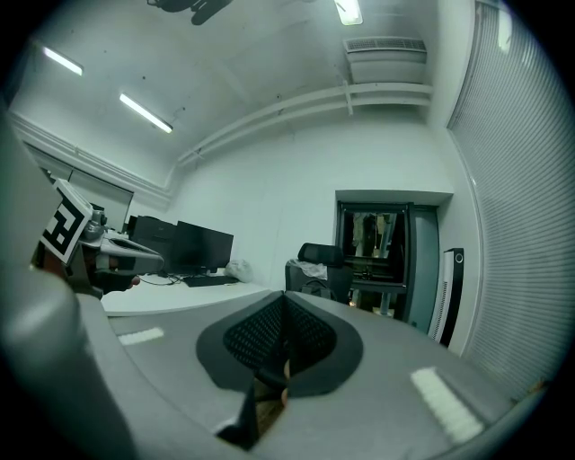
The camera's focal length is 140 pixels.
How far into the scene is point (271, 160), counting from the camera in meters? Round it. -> About 1.8 metres
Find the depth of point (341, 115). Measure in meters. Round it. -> About 1.5 metres
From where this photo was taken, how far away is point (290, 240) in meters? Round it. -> About 1.4 metres
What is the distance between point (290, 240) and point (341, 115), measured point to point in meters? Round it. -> About 1.9 metres
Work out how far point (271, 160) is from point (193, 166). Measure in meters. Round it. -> About 2.6 metres
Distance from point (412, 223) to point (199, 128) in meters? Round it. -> About 3.8 metres
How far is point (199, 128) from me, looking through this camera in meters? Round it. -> About 2.2 metres
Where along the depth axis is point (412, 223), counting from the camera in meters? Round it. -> About 1.1 metres
